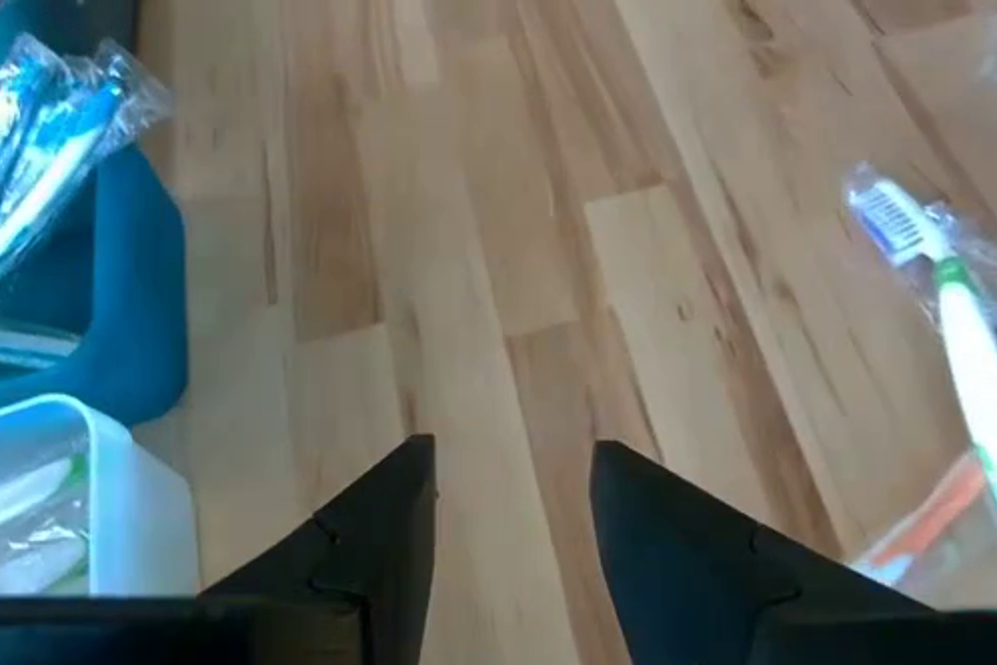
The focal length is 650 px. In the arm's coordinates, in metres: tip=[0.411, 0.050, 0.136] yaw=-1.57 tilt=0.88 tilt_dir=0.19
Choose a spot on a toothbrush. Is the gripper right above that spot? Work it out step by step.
Toothbrush: pixel (907, 237)
Where the gripper would land: (571, 600)
Offset right in the image ≈ 0.129 m
Offset up in the image ≈ 0.114 m
Image right, in the arm's axes = (cos(yaw), sin(yaw)) = (cos(-1.57), sin(-1.57)) = (0.001, -1.000)
Image up, in the arm's axes = (-sin(yaw), cos(yaw)) = (1.000, 0.001)
Move = offset right * image right + offset up * image up = 0.129 * (0.001, -1.000) + 0.114 * (1.000, 0.001) = (0.114, -0.129) m
Goal = tip + move = (0.411, 0.050) + (0.114, -0.129) = (0.525, -0.079) m
Length of the move = sqrt(0.114^2 + (-0.129)^2) = 0.172 m
Lined up (within 0.02 m)? 0.172 >= 0.02, so no
